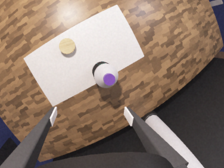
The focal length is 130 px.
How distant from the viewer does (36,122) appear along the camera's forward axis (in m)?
0.458

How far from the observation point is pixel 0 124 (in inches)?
44.21

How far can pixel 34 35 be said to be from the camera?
372mm

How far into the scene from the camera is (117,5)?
0.412 meters

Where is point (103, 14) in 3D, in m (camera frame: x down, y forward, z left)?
(-0.247, 0.411, 0.019)

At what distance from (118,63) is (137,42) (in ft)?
0.373

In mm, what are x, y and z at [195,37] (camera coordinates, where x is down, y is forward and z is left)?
(-215, 524, -436)

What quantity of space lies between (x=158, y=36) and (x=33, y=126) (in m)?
0.652

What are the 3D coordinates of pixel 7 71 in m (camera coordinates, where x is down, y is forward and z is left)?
(-0.046, 0.377, 0.406)

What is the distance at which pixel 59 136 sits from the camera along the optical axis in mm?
496

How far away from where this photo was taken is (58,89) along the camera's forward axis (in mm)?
442

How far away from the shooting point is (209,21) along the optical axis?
0.529 metres

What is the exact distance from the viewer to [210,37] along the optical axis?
550 millimetres

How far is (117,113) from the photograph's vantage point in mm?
520
